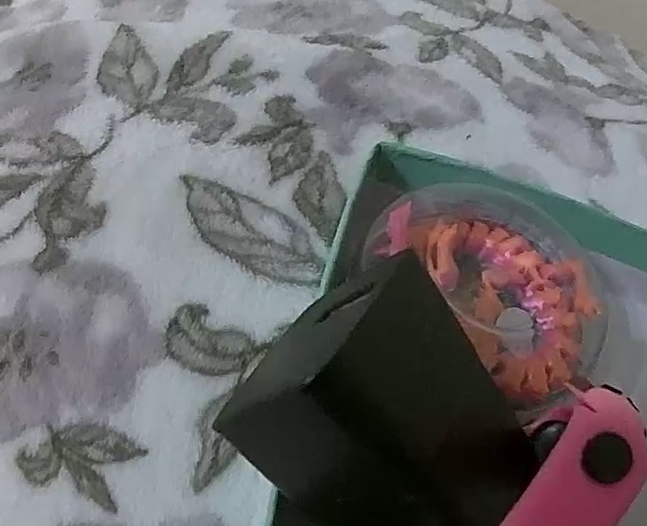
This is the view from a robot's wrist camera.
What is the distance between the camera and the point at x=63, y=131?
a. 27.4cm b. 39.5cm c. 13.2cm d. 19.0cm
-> d
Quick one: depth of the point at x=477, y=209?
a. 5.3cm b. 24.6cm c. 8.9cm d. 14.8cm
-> d
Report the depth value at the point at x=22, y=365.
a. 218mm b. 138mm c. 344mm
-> b
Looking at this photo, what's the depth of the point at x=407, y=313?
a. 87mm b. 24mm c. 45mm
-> a
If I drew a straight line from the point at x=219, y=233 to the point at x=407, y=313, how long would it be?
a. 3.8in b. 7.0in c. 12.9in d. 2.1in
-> a
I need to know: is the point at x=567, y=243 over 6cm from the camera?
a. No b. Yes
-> b
